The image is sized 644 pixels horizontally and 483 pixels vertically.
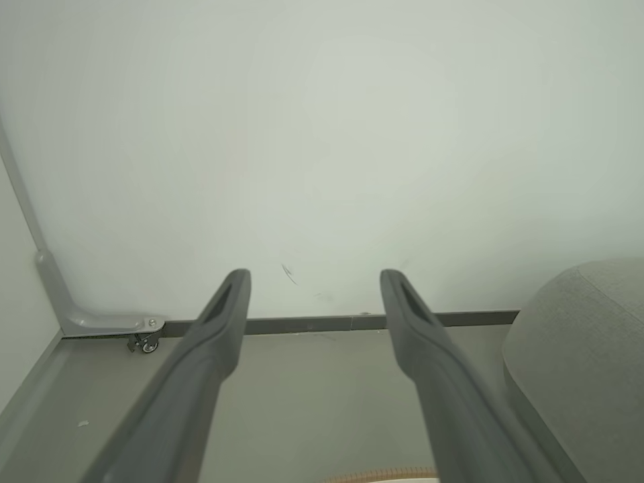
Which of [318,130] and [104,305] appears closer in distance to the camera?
[318,130]

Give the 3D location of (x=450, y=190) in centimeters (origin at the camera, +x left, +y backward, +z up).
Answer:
(-27.5, -69.9, 11.0)

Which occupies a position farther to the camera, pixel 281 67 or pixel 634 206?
pixel 634 206

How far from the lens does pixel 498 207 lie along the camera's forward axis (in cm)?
73.1

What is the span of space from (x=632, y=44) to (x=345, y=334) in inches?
33.27

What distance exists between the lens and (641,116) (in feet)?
2.14

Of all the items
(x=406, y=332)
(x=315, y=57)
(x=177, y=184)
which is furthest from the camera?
(x=177, y=184)

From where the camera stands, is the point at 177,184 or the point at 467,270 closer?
the point at 177,184

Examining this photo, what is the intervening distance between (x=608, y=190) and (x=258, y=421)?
36.36 inches

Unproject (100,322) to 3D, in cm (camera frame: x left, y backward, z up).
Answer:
(48.8, -70.2, -17.8)

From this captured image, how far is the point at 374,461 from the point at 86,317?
0.67m

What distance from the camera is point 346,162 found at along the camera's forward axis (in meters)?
0.65

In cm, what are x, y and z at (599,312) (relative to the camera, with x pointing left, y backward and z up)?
(-40.6, -45.7, -10.4)

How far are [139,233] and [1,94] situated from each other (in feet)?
1.04

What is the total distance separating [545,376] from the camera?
0.52 m

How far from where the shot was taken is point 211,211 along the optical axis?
0.67 metres

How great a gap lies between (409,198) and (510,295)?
0.43 meters

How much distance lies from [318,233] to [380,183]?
16.7 centimetres

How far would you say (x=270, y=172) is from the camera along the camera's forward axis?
2.115 feet

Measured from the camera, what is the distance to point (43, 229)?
641 mm

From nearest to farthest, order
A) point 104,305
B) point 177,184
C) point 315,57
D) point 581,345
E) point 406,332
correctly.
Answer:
1. point 406,332
2. point 581,345
3. point 315,57
4. point 177,184
5. point 104,305

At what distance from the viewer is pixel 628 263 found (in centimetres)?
51.5

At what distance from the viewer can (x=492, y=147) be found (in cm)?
66.3
